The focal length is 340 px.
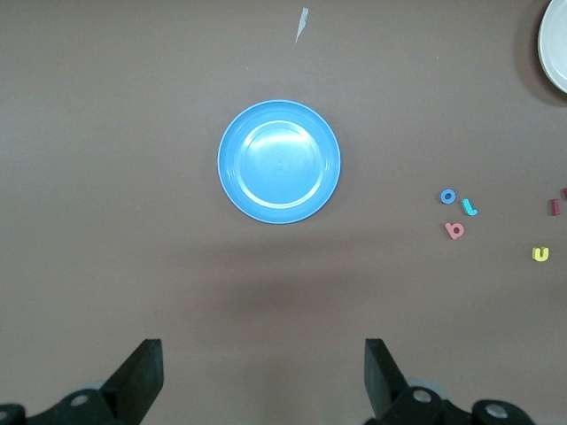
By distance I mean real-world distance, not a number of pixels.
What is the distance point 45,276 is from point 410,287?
2.130 ft

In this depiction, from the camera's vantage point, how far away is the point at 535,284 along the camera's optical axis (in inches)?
23.78

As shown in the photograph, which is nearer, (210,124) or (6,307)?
(210,124)

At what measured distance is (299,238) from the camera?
59.4cm

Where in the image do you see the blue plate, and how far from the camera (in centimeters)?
(280, 160), 57.1 centimeters

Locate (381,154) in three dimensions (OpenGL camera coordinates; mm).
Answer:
(159, 103, -573)

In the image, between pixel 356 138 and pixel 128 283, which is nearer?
pixel 356 138

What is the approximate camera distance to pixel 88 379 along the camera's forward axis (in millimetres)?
634

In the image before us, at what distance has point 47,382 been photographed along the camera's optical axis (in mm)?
635

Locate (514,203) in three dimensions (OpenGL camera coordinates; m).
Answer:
(0.391, 0.023, -0.583)

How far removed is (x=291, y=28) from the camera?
0.55 meters

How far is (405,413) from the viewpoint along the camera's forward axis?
0.10 m

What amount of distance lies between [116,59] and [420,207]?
1.836ft

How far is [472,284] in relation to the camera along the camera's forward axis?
1.983 ft

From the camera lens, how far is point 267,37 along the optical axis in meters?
0.55

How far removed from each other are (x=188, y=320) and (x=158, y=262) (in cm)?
11.7

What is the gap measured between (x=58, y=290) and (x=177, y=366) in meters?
0.25

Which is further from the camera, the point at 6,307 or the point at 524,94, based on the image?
the point at 6,307
